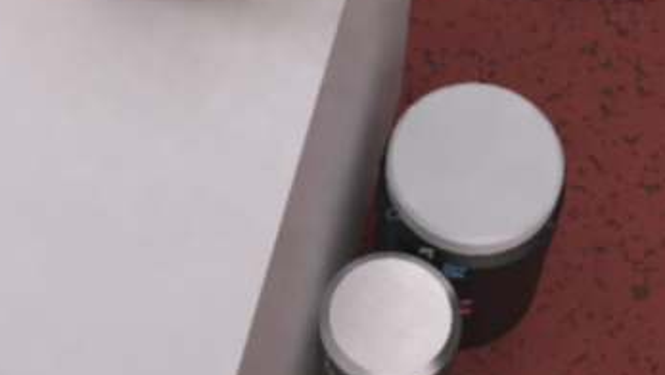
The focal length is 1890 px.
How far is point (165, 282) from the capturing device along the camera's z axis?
1.682 feet

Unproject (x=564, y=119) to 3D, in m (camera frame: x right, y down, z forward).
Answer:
(0.108, -0.032, 0.880)

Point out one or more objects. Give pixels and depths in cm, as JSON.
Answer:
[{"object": "jar", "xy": [474, 199], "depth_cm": 72.4}, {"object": "can", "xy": [386, 360], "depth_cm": 69.3}]

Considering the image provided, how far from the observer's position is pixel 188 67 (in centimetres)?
53.8

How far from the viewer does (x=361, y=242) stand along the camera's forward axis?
855mm

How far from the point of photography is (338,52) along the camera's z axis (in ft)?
1.849

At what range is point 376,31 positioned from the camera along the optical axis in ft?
2.222

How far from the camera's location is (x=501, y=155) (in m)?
0.732

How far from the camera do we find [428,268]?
27.91 inches

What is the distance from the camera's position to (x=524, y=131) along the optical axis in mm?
736
